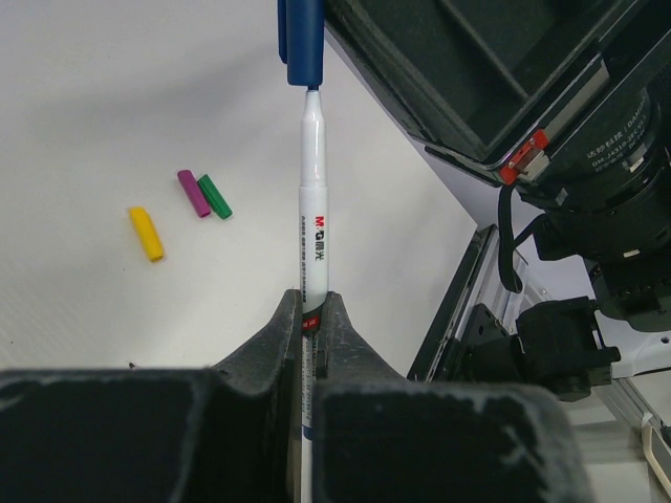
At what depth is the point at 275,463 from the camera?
0.06 metres

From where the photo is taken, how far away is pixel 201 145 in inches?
14.84

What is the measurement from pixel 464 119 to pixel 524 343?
32.9 centimetres

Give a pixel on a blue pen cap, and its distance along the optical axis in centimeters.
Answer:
(302, 43), 11.9 centimeters

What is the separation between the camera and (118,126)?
0.33m

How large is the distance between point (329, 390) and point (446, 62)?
122mm

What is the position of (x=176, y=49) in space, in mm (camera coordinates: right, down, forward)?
(-159, -206, 409)

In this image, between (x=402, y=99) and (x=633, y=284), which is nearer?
(x=402, y=99)

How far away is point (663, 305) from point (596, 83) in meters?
0.15

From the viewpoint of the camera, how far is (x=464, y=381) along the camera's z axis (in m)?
0.45

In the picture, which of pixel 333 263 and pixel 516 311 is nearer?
pixel 333 263

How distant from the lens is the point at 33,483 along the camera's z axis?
1.15 inches

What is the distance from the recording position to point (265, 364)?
3.31 inches

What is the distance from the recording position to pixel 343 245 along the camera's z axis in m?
0.44

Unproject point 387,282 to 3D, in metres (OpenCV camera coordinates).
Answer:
(0.059, 0.031, 0.456)

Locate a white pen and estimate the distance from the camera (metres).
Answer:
(312, 189), 0.128 metres

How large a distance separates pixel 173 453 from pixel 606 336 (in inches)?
16.19

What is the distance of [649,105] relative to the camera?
0.16 meters

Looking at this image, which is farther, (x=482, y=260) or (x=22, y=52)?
(x=482, y=260)
